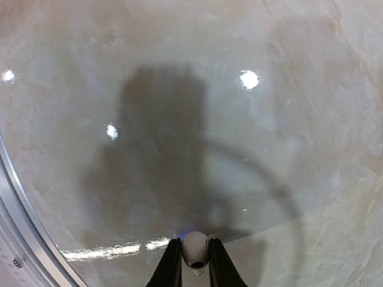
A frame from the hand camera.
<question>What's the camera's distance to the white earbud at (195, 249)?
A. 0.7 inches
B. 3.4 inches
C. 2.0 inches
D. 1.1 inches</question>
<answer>B</answer>
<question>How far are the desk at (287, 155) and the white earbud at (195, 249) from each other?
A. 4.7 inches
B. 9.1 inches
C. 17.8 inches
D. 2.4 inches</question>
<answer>D</answer>
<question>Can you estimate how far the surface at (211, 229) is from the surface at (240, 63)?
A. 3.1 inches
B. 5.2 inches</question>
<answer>A</answer>
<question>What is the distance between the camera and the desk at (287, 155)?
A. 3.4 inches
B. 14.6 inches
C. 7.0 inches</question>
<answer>A</answer>
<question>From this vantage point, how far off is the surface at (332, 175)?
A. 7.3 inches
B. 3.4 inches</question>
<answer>B</answer>
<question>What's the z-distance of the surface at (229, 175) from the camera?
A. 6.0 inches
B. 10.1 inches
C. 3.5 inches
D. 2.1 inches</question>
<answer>C</answer>
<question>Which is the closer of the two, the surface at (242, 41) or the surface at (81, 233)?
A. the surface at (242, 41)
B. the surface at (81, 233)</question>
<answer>A</answer>
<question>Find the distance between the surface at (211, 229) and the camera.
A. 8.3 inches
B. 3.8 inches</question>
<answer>B</answer>
